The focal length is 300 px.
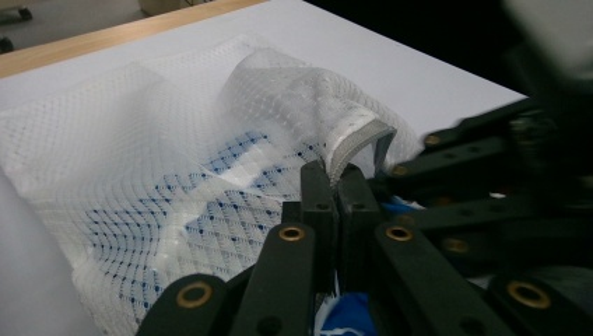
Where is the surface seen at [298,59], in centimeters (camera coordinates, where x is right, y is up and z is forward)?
(0.2, 12.7, 35.5)

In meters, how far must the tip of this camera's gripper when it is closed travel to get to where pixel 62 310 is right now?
0.163

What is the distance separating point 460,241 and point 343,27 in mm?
400

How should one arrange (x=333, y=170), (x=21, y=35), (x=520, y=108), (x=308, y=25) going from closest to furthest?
1. (x=333, y=170)
2. (x=520, y=108)
3. (x=308, y=25)
4. (x=21, y=35)

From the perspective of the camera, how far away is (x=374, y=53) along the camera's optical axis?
379 mm

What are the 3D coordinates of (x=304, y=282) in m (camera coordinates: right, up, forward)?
(0.001, -0.021, 0.057)

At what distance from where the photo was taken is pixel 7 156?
0.764 ft

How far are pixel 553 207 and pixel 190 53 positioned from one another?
0.352 m

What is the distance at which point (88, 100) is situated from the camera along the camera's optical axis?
0.281m

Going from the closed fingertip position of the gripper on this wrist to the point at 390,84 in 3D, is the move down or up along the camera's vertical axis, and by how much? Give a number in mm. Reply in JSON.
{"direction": "up", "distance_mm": 100}

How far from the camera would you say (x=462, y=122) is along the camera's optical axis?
14.8 centimetres

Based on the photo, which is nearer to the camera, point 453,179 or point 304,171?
point 304,171

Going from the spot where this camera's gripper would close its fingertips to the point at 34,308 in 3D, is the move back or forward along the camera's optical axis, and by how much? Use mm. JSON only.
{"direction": "forward", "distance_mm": 52}

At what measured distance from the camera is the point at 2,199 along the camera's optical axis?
0.683ft

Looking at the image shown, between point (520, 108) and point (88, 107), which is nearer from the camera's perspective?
point (520, 108)

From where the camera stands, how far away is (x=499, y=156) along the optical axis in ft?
0.421

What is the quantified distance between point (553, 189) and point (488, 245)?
36 mm

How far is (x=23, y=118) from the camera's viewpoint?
26.0 cm

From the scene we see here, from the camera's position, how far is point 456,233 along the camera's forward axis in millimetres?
89

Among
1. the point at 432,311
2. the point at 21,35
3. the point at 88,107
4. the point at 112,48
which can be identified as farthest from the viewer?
the point at 21,35

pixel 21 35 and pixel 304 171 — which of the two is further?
pixel 21 35

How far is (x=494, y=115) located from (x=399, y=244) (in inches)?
4.25

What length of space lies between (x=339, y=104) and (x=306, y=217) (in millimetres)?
63

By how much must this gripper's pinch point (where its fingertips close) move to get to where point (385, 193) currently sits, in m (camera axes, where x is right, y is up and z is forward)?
(0.027, -0.003, 0.012)

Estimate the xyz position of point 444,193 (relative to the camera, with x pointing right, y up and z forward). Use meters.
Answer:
(0.066, -0.011, 0.136)

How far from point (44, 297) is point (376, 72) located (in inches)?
13.74

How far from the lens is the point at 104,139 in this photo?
0.249 metres
